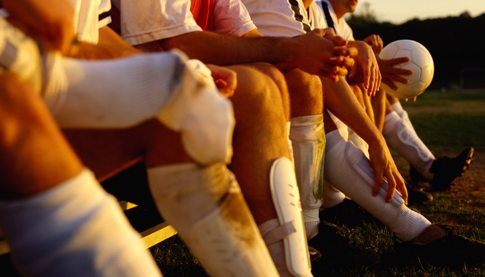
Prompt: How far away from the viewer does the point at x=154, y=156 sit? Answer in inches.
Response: 69.8 inches

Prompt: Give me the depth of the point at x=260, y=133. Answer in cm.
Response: 199.5 centimeters

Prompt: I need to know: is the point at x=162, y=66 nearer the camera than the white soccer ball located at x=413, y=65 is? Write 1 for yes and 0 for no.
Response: 1

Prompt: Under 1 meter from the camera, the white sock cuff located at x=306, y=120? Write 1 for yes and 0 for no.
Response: 0

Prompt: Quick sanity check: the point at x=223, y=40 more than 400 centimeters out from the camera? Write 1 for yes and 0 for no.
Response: 0

